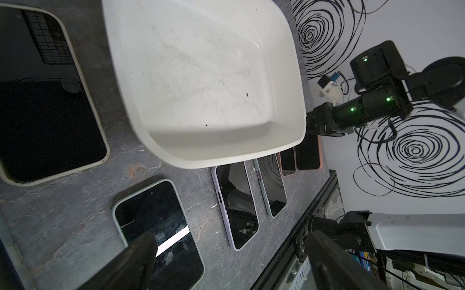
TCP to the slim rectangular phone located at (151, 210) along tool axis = 9 cm
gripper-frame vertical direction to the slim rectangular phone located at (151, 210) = down
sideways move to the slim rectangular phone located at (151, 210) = 10 cm left
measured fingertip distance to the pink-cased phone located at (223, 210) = 19 cm
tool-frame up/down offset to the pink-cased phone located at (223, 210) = 13 cm down
